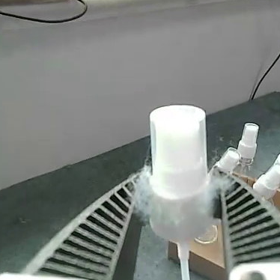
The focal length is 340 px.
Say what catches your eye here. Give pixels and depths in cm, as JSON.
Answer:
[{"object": "pale wall", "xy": [43, 84], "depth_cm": 45.9}]

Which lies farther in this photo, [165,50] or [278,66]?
[278,66]

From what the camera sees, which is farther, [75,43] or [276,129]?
[276,129]

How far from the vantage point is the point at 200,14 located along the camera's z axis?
0.519 m

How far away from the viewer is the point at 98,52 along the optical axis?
0.473m

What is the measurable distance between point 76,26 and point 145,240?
29.0cm

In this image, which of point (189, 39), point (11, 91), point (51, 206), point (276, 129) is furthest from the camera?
point (276, 129)

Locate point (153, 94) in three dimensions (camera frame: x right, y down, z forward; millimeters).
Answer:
(22, -77, 571)

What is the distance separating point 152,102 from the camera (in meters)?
0.580

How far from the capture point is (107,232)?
105 mm

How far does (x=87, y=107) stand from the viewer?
516 mm

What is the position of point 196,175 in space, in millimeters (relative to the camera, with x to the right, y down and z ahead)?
(19, 11, 110)

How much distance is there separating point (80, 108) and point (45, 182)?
0.125 metres

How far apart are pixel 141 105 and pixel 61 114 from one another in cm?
13.9

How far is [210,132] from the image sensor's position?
0.639 m

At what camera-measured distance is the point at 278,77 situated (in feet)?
2.374

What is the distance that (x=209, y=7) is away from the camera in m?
0.518

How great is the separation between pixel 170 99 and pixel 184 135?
50.1 centimetres
